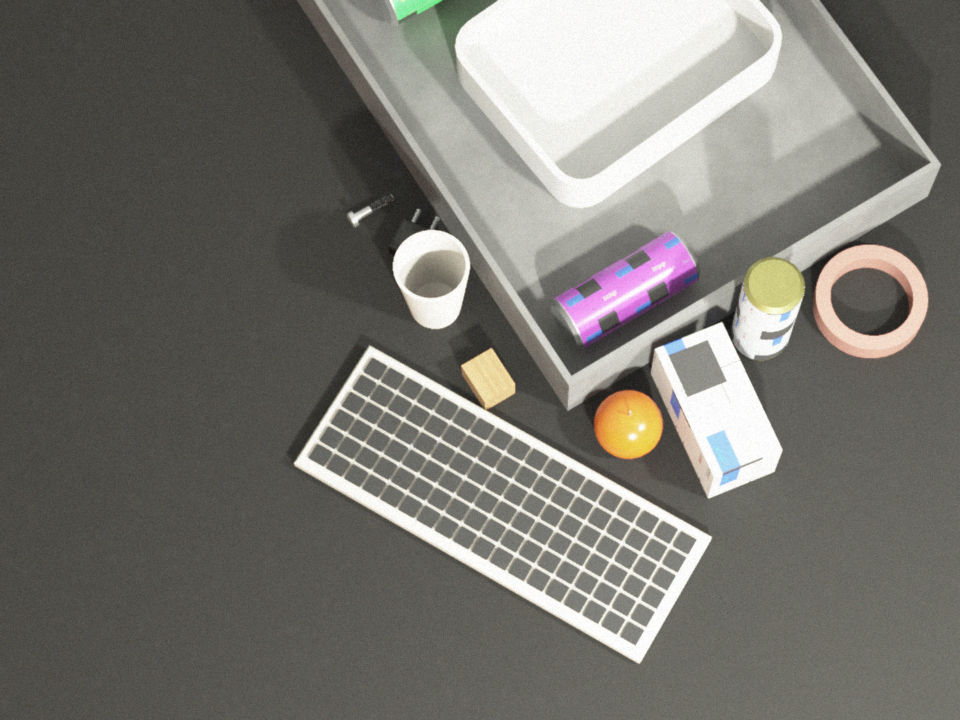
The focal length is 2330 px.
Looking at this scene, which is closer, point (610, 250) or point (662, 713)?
point (662, 713)

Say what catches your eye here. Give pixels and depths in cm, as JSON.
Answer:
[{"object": "can", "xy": [625, 290], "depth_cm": 210.3}, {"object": "bin", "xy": [610, 80], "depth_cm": 222.4}]

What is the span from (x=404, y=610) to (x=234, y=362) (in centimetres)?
28.3

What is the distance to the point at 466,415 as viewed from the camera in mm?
2108

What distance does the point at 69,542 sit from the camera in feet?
6.870

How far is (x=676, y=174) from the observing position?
2.195m

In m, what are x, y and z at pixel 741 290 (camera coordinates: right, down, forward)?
(0.230, -0.061, 2.046)

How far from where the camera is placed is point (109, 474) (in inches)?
83.21

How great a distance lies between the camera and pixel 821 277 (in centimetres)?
213.7

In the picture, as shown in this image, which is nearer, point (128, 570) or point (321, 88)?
point (128, 570)

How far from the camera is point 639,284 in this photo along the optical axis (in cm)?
210.5

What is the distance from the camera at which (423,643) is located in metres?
2.059

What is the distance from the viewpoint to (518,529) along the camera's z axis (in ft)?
6.802

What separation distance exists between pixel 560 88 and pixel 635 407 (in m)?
0.344

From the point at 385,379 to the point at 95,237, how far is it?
0.313 m

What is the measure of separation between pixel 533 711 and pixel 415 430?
0.274 meters

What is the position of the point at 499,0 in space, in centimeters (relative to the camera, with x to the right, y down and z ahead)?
(1.8, -34.0, 219.9)
